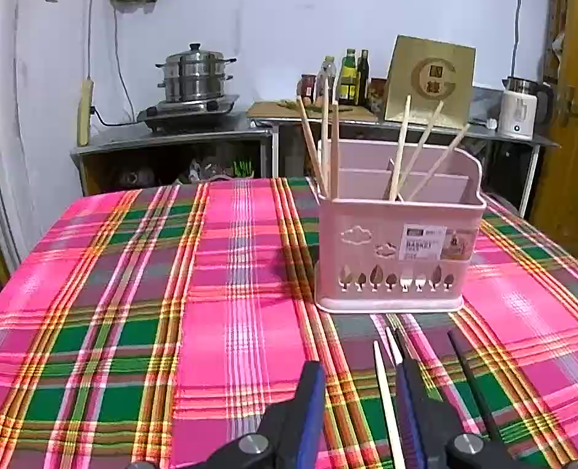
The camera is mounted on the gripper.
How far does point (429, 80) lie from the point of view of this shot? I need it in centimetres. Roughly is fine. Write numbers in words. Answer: one hundred thirteen centimetres
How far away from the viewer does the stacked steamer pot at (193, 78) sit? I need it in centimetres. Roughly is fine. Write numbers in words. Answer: one hundred twenty-five centimetres
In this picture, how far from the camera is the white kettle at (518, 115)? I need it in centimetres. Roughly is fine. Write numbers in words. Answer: one hundred fifteen centimetres
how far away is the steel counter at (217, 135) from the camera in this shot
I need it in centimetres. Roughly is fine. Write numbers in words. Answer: one hundred seventeen centimetres
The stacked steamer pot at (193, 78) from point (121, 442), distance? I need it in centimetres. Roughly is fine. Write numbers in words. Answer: one hundred twenty-seven centimetres
